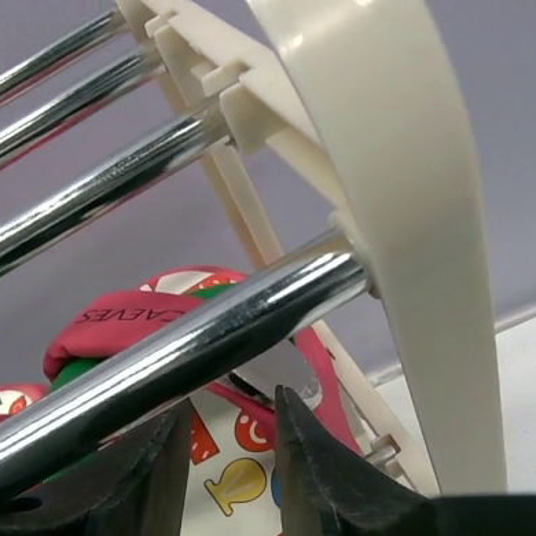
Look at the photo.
Would the gripper still be short of the chrome rod at (107, 26) after advancing 200 mm in the direction it points? Answer yes or no.
=> no
Exercise: find the lateral displacement from the fingertips to the chrome rod at (107, 26). No need to be exact. Use a full sentence.
=> The TCP must translate sideways to align with the chrome rod at (107, 26), by 45 mm left.
